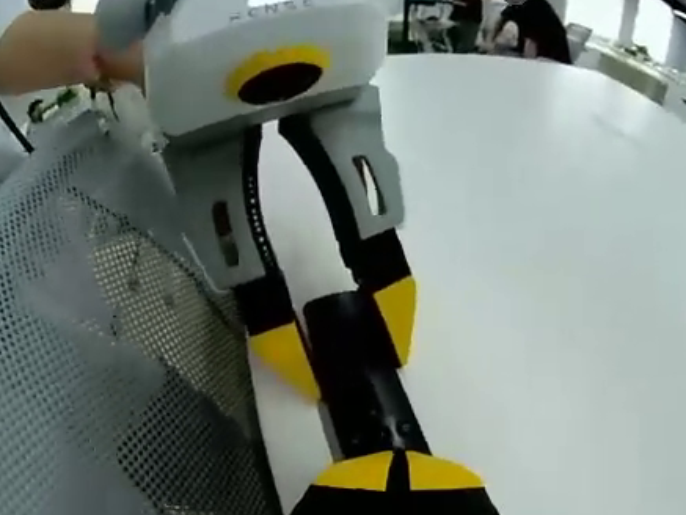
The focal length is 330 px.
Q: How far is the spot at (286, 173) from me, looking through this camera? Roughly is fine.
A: 0.32 m
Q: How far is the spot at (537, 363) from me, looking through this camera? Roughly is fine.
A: 0.15 m
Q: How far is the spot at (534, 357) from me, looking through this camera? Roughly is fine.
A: 0.16 m
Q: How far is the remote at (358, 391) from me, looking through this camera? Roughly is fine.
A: 0.14 m
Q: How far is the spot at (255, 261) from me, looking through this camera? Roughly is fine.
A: 0.13 m
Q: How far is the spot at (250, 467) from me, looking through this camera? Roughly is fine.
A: 0.15 m
